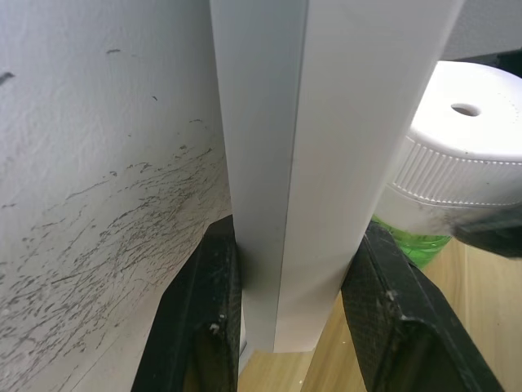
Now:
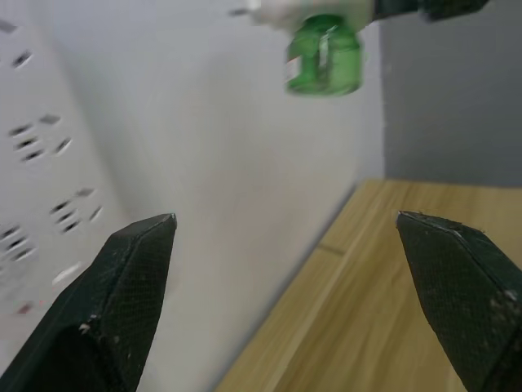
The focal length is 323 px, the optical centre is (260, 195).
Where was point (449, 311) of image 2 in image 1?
on the gripper
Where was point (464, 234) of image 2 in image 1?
on the gripper
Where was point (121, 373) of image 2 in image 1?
on the gripper
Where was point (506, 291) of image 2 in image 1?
on the gripper
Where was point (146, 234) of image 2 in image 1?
on the gripper
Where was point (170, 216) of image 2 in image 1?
on the gripper
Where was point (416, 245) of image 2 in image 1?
on the gripper
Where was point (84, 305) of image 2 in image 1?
on the gripper
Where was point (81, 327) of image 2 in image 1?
on the gripper
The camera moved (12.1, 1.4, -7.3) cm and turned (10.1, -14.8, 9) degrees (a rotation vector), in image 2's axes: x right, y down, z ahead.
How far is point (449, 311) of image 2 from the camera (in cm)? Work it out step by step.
Same point in image 1: it moves with the camera, so can't triangulate
Estimated depth ≈ 7.4 cm
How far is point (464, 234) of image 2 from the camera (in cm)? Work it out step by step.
Same point in image 1: it moves with the camera, so can't triangulate
Estimated depth ≈ 7.5 cm
